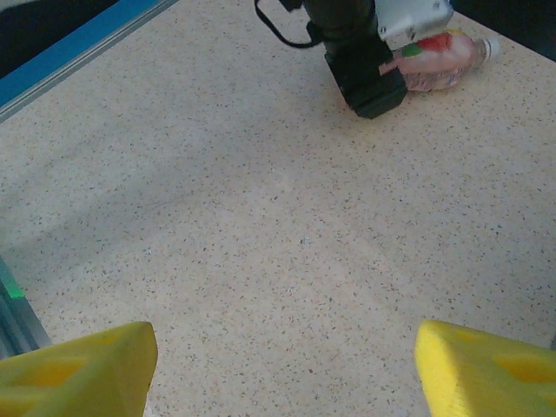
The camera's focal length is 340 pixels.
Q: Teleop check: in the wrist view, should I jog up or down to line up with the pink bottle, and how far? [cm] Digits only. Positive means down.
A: -5.4
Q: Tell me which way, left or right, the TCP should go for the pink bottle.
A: right
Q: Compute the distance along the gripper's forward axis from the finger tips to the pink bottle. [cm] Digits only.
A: 36.9
